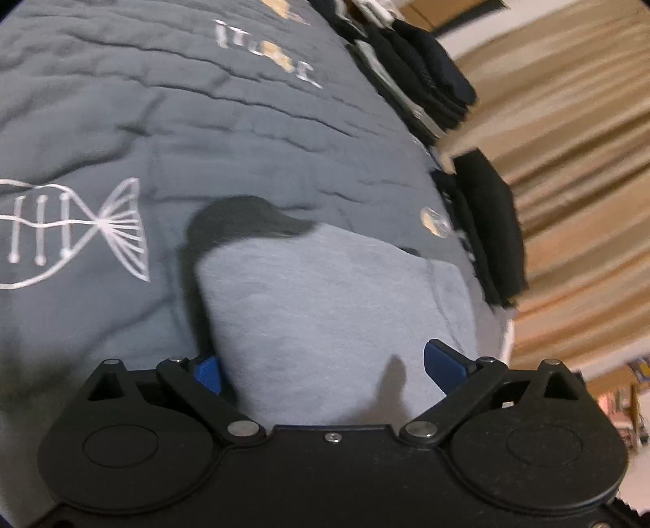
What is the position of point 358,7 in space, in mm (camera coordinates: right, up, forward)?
(87, 862, 727)

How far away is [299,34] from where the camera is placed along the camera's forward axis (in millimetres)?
472

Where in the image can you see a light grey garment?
(325,304)

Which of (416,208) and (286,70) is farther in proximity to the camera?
(416,208)

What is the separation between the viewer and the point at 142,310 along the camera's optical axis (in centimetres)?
10.8

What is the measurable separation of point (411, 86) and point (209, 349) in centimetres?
77.2

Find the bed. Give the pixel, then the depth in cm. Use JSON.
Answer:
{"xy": [243, 134], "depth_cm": 21.1}

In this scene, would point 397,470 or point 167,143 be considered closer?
point 397,470

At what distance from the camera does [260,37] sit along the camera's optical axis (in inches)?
12.73

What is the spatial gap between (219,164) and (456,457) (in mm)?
194

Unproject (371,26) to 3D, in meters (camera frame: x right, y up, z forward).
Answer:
(0.117, 0.736, 0.703)

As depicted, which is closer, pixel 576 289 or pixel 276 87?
pixel 276 87

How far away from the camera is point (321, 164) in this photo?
28.8 cm

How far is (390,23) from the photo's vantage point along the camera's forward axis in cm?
67.3

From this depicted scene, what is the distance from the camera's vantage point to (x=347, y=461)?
2.06 inches

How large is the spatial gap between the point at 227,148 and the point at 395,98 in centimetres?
65.6

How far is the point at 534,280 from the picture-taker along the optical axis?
4.306 feet

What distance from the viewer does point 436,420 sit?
0.063m

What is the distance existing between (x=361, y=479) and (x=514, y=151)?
171.3 cm
